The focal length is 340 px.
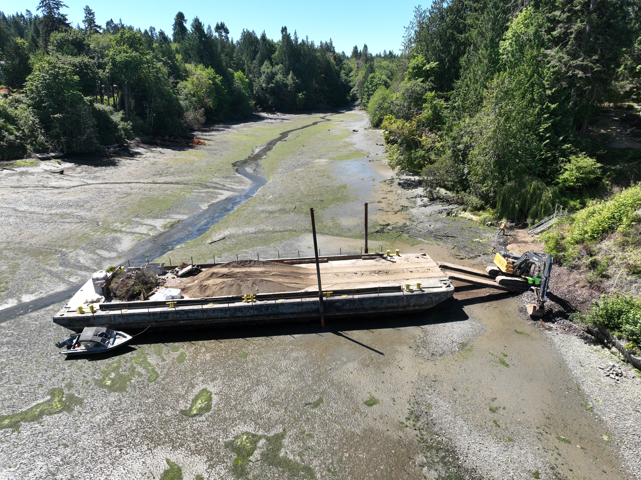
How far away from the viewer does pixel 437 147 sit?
39490 millimetres

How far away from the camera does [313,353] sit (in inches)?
642

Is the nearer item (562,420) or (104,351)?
(562,420)

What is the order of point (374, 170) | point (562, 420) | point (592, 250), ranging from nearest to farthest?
point (562, 420)
point (592, 250)
point (374, 170)

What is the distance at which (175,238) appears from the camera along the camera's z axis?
28.6 meters

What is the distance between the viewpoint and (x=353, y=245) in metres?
26.6

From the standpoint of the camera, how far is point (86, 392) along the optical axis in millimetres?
14343

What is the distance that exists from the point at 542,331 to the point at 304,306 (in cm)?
1218

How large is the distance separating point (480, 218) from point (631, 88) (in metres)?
21.2

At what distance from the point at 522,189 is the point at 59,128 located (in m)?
55.9

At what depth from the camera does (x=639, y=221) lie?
19534 millimetres

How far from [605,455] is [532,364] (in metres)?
4.24

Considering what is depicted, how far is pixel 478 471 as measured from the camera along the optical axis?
10966 mm

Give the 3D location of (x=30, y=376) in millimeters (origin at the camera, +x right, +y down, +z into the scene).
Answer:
(-13011, 6153, 15127)

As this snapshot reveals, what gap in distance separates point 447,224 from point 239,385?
22610 mm

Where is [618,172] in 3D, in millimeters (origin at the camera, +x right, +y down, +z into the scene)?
(24017, -5422, 27139)

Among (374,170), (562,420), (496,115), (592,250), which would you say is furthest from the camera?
(374,170)

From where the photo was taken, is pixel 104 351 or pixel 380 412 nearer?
pixel 380 412

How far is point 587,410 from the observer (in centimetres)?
1273

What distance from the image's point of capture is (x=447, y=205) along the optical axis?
33491 millimetres

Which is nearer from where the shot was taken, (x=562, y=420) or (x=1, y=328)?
(x=562, y=420)

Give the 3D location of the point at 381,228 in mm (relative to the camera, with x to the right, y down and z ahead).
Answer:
(5387, -1044, 29840)

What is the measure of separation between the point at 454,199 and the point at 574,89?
1320cm
